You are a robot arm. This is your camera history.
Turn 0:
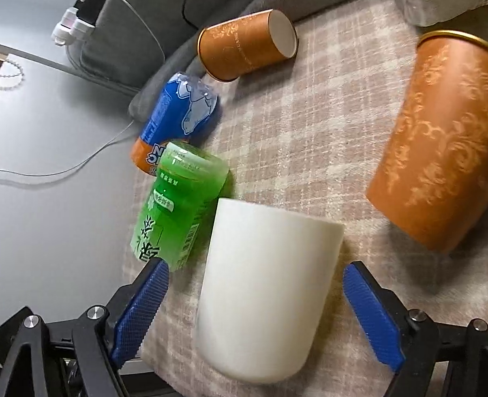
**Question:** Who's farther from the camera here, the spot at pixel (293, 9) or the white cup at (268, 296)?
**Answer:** the spot at pixel (293, 9)

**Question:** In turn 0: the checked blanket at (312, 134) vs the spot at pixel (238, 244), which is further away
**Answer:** the checked blanket at (312, 134)

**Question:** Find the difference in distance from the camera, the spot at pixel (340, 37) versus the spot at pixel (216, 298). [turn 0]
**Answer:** 61 mm

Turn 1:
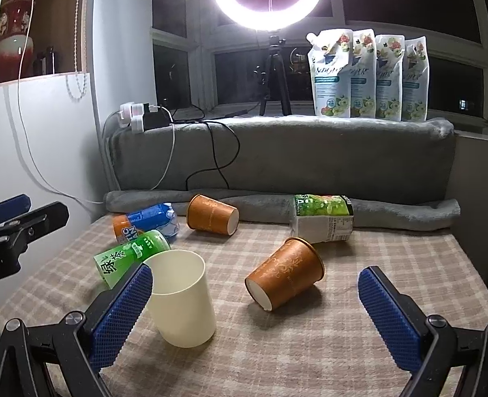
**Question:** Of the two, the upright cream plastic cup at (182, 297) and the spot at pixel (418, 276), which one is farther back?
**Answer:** the spot at pixel (418, 276)

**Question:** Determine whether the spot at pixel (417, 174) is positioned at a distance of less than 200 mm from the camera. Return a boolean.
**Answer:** false

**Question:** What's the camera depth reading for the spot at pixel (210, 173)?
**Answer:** 541 mm

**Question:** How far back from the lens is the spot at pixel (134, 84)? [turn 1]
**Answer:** 712 mm

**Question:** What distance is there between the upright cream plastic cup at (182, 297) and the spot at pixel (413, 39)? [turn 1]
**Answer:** 698 mm

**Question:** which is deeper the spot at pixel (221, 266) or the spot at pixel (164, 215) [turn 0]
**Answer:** the spot at pixel (164, 215)

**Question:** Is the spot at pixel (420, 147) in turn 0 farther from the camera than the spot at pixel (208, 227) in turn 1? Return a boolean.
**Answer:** false

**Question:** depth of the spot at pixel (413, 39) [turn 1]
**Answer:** 412 mm

